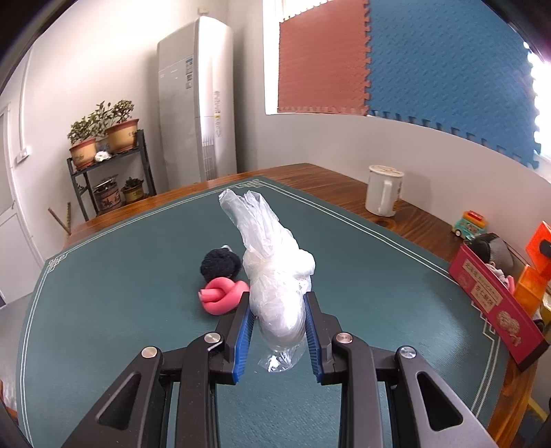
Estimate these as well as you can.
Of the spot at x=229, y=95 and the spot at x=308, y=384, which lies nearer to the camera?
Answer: spot at x=308, y=384
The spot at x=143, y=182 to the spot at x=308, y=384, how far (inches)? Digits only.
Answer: 64.4
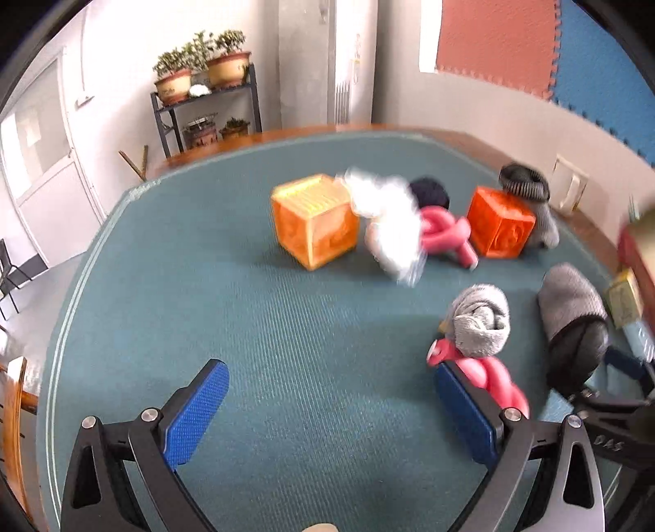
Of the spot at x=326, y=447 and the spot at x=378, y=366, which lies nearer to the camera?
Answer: spot at x=326, y=447
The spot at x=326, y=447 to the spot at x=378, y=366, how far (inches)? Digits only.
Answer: 1.8
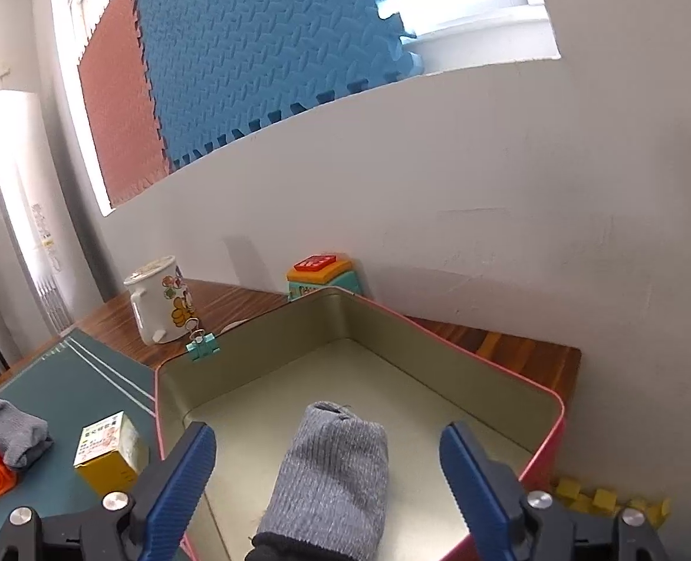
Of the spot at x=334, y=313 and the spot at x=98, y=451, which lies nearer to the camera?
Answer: spot at x=98, y=451
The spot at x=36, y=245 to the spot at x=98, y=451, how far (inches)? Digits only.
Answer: 53.0
